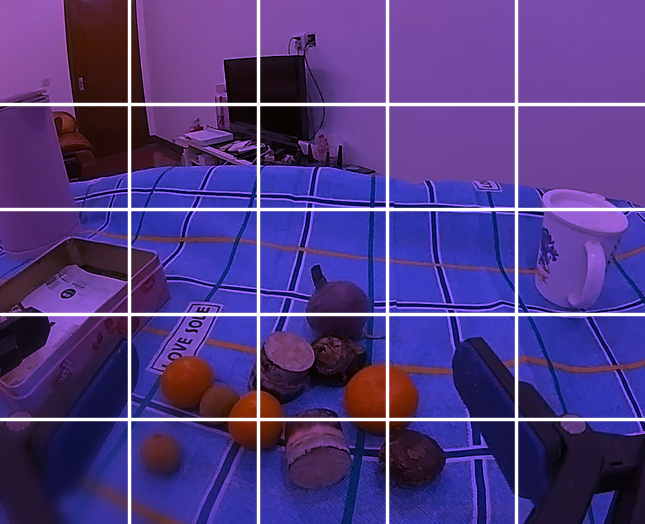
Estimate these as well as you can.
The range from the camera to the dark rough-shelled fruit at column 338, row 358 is 26.8 centimetres.
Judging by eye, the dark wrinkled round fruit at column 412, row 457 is 19.4 centimetres from the camera.
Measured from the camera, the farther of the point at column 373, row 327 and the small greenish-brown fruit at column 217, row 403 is the point at column 373, row 327.
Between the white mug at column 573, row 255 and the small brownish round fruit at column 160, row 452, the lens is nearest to the small brownish round fruit.
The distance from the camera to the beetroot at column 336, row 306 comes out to 29.3 centimetres.
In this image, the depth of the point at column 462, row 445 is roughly 21.9 centimetres.
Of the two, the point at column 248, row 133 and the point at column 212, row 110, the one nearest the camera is the point at column 248, row 133.
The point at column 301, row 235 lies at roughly 45.1 centimetres from the camera.
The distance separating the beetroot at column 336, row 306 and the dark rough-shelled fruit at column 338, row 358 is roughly 4.3 centimetres.
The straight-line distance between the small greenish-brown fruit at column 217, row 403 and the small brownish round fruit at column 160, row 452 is 5.1 centimetres.
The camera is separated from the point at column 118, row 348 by 9.6 centimetres.
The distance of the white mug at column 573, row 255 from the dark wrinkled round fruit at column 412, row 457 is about 24.6 centimetres.
